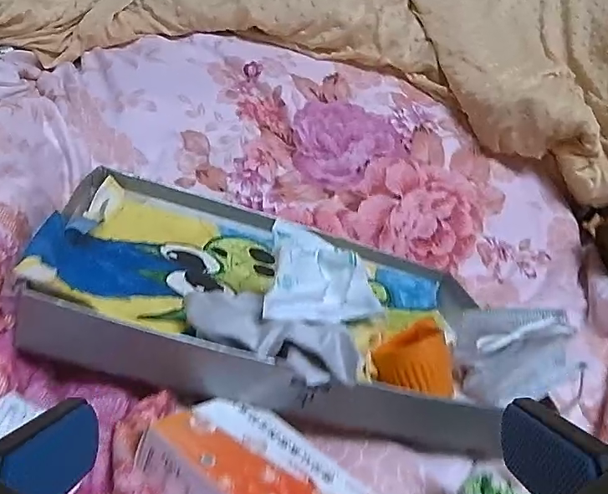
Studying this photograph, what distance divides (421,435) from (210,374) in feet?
0.461

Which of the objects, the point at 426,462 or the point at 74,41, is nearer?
the point at 426,462

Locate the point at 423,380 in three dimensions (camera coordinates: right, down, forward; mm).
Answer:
(73, 81, 371)

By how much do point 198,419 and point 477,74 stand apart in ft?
1.815

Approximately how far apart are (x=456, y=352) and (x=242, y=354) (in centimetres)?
17.9

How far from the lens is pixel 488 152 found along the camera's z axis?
0.730 m

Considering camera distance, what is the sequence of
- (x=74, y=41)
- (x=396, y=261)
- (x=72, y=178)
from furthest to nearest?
(x=74, y=41) → (x=396, y=261) → (x=72, y=178)

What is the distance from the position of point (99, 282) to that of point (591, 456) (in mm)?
370

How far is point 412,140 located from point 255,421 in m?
0.453

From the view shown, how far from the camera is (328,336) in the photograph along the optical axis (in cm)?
34.6

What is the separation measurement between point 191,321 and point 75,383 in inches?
3.17

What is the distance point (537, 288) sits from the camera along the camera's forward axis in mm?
654

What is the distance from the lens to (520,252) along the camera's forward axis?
0.691m

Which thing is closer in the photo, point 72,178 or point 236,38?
point 72,178

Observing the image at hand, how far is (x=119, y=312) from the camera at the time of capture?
38.9 cm

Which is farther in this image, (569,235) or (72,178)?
(569,235)

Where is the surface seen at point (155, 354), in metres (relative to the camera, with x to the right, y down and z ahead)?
(-0.081, 0.058, 0.331)

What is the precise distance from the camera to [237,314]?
1.222 ft

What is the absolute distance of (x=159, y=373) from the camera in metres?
0.338

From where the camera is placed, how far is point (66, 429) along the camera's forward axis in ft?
0.387

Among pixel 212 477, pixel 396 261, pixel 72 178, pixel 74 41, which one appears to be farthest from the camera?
pixel 74 41

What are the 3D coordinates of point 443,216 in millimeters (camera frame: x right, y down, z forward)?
(152, -33, 671)

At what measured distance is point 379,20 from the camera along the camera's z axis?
73.9 cm
